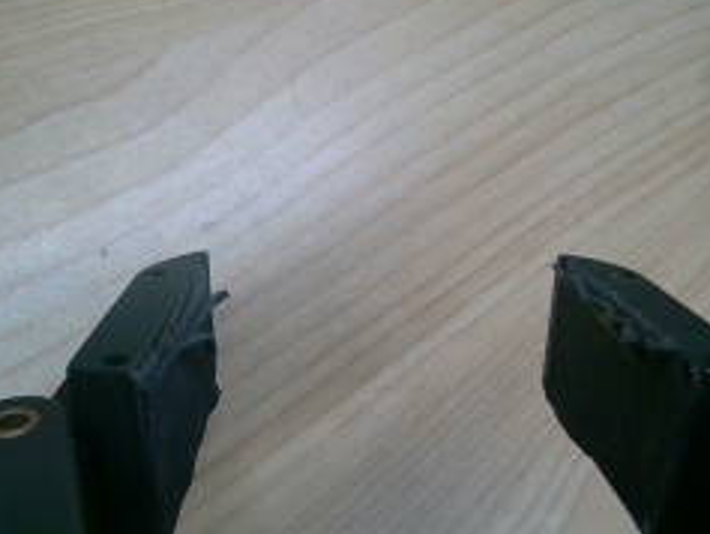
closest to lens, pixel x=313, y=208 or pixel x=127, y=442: pixel x=127, y=442
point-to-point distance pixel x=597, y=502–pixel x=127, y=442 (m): 0.11
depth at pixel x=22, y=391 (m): 0.10
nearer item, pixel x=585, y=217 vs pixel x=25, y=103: pixel x=25, y=103
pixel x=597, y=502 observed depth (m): 0.14
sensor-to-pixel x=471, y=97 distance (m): 0.16
